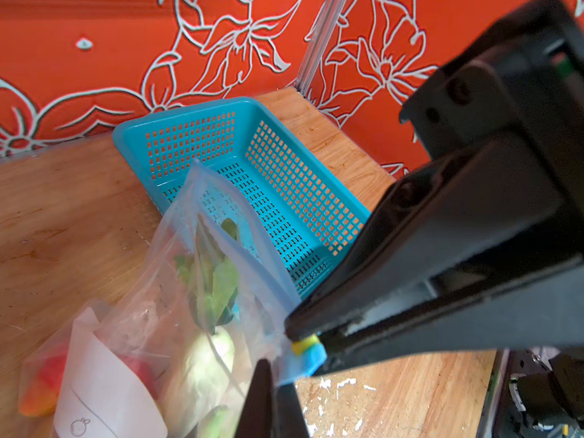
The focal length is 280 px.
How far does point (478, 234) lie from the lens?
74 mm

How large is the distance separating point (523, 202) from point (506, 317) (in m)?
0.027

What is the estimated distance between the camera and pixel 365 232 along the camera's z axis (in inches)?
4.44

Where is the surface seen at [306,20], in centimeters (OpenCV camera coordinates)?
(3.3, -46.6, 69.6)

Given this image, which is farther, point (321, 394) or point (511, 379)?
point (511, 379)

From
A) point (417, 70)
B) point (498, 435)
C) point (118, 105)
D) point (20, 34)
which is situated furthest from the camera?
point (417, 70)

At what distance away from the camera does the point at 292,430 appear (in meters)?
0.066

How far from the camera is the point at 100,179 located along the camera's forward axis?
41.6cm

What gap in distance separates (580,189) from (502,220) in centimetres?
1.7

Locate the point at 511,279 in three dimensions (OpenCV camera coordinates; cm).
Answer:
(5.6, 1.5, 7.8)

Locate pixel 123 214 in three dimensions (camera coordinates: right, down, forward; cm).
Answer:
(-25.4, -0.6, 40.0)

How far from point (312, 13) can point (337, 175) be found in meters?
0.397

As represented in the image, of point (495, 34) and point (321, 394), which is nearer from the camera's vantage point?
point (495, 34)

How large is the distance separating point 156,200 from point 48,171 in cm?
22.6

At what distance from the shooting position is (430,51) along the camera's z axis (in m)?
0.642

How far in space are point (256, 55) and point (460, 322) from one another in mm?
708

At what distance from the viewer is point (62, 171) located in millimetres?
398

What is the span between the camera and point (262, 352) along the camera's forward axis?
9.6 centimetres

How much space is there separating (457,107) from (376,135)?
2.482ft

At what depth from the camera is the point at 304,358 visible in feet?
0.279

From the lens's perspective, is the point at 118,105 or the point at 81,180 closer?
the point at 81,180

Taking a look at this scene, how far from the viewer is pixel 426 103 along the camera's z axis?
0.110m

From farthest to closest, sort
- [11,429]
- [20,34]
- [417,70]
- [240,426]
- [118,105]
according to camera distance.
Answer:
[417,70] → [118,105] → [20,34] → [11,429] → [240,426]
